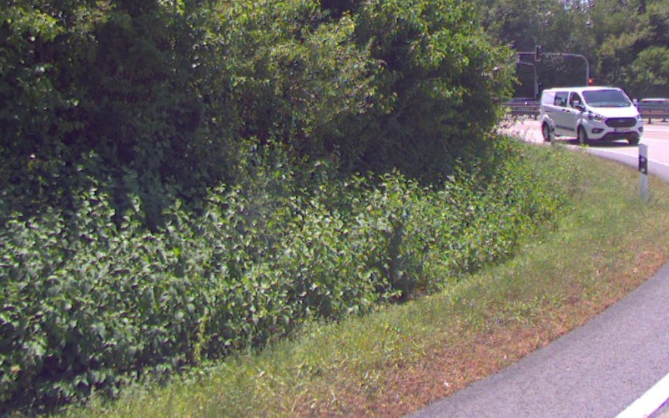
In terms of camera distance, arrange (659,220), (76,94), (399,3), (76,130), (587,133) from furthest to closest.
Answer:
1. (587,133)
2. (399,3)
3. (659,220)
4. (76,130)
5. (76,94)

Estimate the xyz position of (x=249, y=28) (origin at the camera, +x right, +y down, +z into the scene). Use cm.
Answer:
(-93, -190, 895)

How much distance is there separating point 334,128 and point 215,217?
3.52m

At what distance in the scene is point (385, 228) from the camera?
27.4 feet

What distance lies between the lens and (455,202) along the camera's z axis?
1083 cm

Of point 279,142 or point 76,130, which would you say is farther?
point 279,142

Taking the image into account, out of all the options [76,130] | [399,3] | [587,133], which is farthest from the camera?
[587,133]

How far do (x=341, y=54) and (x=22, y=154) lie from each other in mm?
4859

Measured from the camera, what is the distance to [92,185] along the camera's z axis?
681cm

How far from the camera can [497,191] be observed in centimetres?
1297

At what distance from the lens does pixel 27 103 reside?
677 cm

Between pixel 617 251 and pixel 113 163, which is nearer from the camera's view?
pixel 113 163

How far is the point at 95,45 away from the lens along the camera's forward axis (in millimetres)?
7770

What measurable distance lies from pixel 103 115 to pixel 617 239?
6200 millimetres

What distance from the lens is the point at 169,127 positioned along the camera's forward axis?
28.5ft

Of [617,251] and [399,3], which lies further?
[399,3]

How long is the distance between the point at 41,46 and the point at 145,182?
5.31 ft

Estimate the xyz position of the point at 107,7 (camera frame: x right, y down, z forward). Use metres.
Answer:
(-2.02, -1.71, 7.06)

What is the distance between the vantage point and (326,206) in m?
8.08

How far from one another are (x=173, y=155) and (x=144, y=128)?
0.81 m

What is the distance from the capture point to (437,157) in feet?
40.9

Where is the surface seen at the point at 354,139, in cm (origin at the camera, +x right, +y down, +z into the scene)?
(28, -97, 1210)

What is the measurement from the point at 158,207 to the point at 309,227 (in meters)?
1.58
